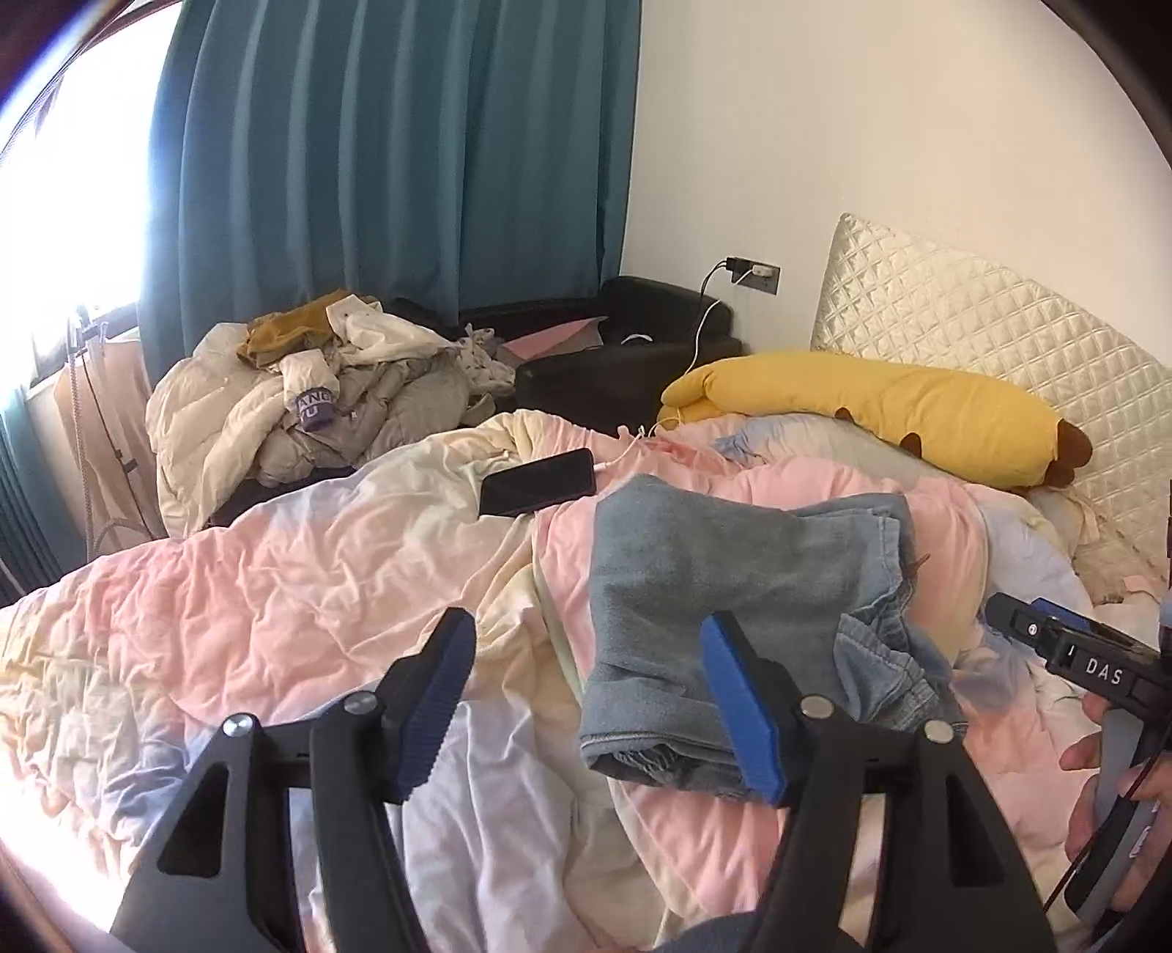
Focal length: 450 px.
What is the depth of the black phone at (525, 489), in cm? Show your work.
Actual span ~ 15.1 cm
Opposite edges: (479, 503), (594, 469)
Span in the image = sqrt((594 - 479)**2 + (503 - 469)**2) = 120 px
Depth = focal length * actual span / span in the image = 450 * 15.1 / 120 = 56.6 cm
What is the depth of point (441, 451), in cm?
59.3
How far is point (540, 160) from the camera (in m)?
1.222
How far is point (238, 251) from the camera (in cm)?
86.0
